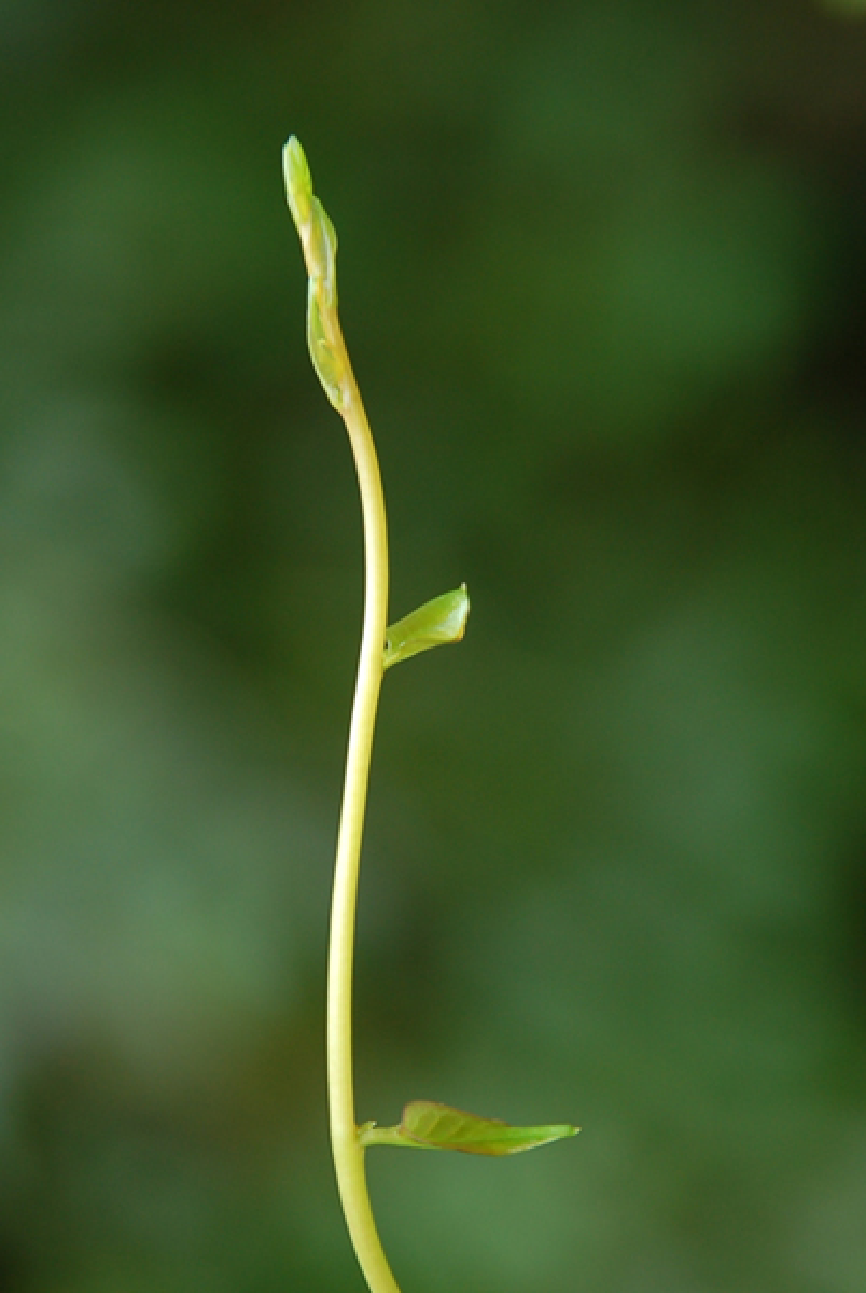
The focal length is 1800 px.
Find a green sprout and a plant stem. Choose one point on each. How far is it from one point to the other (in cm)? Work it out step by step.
Green sprout: at (360, 748), depth ≈ 14.0 cm
Plant stem: at (354, 843), depth ≈ 13.8 cm
Offset in the image plane ≈ 0.7 cm
Depth offset = 14.0 - 13.8 = 0.2 cm
Total distance = sqrt(offset in the image plane^2 + depth offset^2) = sqrt(0.7^2 + 0.2^2) = 0.7 cm
